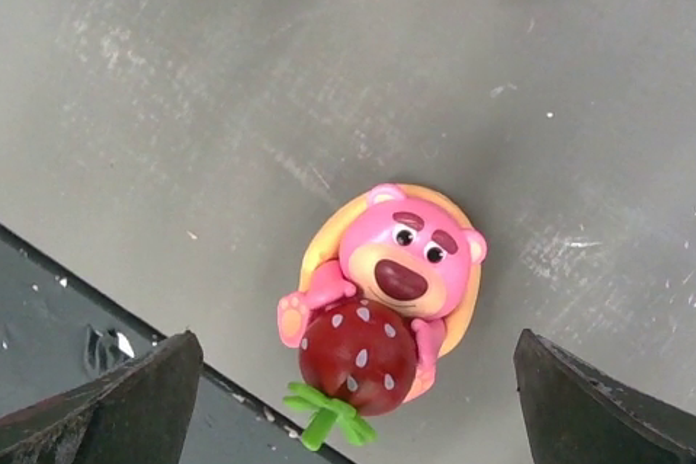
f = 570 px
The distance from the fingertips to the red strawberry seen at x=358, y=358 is 0.7 centimetres.
